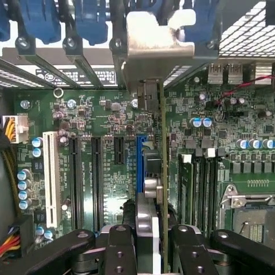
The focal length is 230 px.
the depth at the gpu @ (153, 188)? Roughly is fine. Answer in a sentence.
The estimated depth of the gpu @ (153, 188) from the camera is 12 cm.
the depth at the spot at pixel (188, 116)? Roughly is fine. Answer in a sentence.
The estimated depth of the spot at pixel (188, 116) from the camera is 21 cm.
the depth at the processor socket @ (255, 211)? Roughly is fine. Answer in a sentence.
The estimated depth of the processor socket @ (255, 211) from the camera is 22 cm.
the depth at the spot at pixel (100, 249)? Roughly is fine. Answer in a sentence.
The estimated depth of the spot at pixel (100, 249) from the camera is 9 cm.
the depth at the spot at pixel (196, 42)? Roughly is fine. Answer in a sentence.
The estimated depth of the spot at pixel (196, 42) from the camera is 9 cm.
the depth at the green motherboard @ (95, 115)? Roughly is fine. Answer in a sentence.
The estimated depth of the green motherboard @ (95, 115) from the camera is 21 cm.
